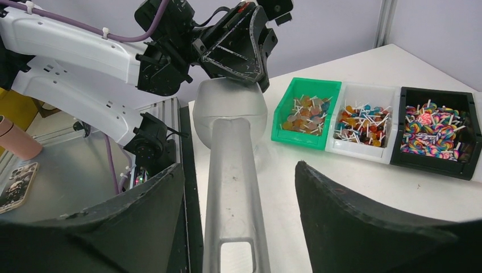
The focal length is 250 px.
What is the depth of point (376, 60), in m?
0.746
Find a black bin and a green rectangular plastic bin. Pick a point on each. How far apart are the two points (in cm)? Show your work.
Black bin: pixel (459, 169), depth: about 41.4 cm
Green rectangular plastic bin: pixel (310, 87), depth: about 61.6 cm
Gap in the image plane: about 26.7 cm
Depth gap = 61.6 - 41.4 = 20.2 cm
Straight-line distance = sqrt(gap in the image plane^2 + depth gap^2) = sqrt(26.7^2 + 20.2^2) = 33.5 cm
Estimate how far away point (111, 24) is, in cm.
62.7
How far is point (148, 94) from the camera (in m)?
0.796
